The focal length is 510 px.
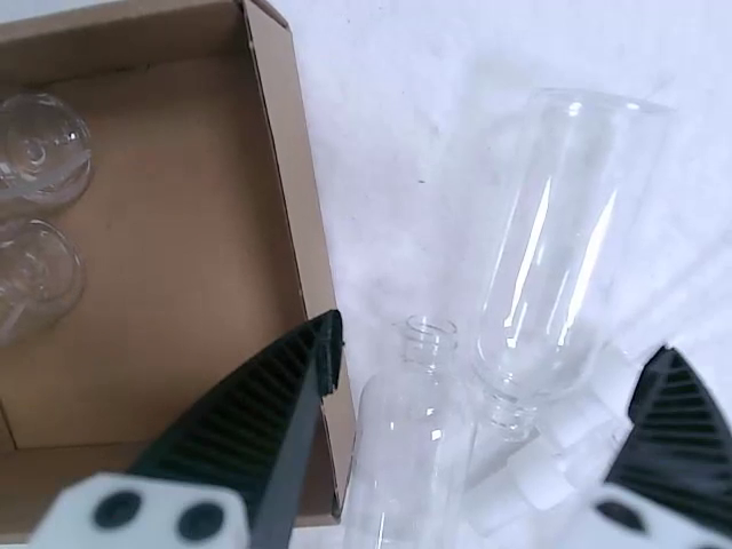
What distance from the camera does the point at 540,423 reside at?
198mm

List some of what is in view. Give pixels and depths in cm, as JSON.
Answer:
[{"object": "square cardboard box", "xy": [287, 172], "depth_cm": 14.7}, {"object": "round plastic bottles", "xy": [549, 229], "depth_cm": 18.2}]

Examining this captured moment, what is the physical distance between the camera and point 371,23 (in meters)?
0.171

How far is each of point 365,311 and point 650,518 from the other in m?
0.130

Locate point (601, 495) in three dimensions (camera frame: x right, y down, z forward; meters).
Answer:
(0.032, 0.032, 0.074)

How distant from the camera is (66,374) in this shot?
209mm

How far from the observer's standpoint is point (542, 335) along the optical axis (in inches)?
7.45

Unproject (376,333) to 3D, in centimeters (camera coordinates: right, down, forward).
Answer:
(0.1, 2.2, 19.4)

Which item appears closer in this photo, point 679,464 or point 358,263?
point 679,464

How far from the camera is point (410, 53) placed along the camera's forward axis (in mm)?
172

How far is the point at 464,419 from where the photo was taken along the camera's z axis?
0.652ft

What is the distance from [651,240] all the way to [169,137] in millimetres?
173

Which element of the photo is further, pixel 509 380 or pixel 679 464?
pixel 509 380

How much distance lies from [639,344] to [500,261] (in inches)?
2.37

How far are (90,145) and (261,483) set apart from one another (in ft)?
0.510

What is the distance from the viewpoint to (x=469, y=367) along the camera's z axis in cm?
19.3

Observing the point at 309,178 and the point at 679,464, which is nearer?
the point at 679,464

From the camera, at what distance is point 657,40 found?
167 mm
